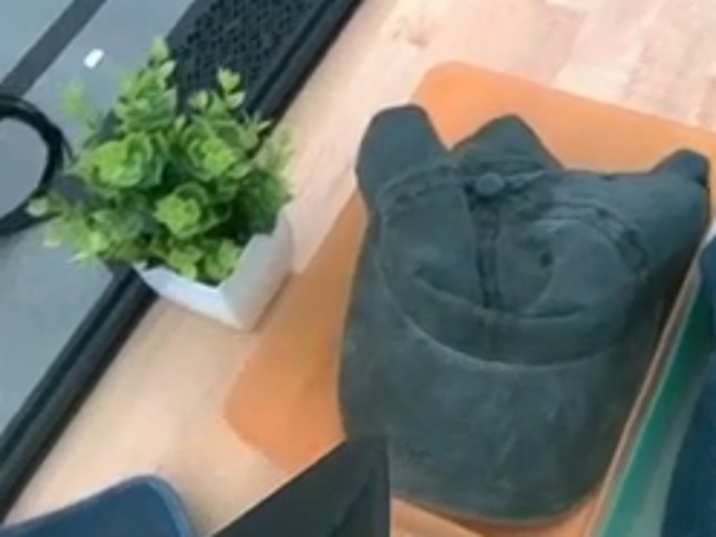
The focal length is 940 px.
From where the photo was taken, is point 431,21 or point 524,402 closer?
point 524,402

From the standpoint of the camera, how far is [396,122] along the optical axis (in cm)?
49.1

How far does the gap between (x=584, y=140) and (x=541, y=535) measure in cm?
23.1

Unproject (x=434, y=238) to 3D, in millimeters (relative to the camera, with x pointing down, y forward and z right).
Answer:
(-15, 464, 39)

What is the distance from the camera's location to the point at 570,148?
0.55 meters

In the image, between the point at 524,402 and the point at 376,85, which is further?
the point at 376,85

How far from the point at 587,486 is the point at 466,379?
8.1cm

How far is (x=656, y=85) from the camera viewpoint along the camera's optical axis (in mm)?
620

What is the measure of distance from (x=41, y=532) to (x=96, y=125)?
21.1 centimetres

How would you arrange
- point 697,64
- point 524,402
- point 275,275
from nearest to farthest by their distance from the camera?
1. point 524,402
2. point 275,275
3. point 697,64

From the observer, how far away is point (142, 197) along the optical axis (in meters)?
0.46

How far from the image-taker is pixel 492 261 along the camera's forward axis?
1.589ft

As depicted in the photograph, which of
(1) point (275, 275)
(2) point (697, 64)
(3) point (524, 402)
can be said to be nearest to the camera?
(3) point (524, 402)

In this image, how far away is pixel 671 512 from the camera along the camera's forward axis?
0.44 m

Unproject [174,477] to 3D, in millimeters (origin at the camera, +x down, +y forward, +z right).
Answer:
(116, 525, -99)

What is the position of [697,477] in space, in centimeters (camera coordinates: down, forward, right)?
(9.8, 42.1, 15.9)

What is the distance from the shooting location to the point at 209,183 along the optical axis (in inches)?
18.40

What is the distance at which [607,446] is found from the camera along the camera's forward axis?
1.498 feet

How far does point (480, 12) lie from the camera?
68.8 centimetres

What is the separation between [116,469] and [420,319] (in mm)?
198

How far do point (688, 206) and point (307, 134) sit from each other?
0.919 feet

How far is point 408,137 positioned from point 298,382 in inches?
5.63
